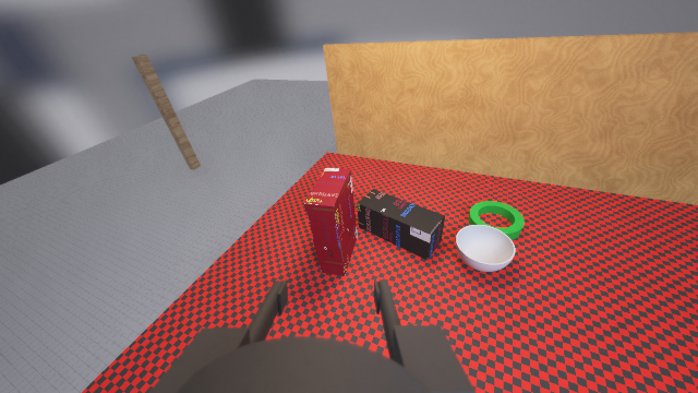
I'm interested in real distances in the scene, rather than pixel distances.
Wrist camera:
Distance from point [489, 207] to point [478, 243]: 0.126 metres
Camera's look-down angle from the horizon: 37 deg
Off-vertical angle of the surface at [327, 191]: 90 deg
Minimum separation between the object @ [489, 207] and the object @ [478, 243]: 0.023 metres
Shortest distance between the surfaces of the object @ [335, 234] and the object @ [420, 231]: 0.025 metres
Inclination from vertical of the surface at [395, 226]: 1 deg
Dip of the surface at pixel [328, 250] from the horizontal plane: 90 deg
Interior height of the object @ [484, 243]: 0.043 metres
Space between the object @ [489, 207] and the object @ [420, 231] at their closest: 0.084 metres
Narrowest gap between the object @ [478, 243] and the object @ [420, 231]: 0.033 metres
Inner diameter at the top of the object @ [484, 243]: 0.099 metres
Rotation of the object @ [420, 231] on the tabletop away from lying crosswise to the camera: 39 deg
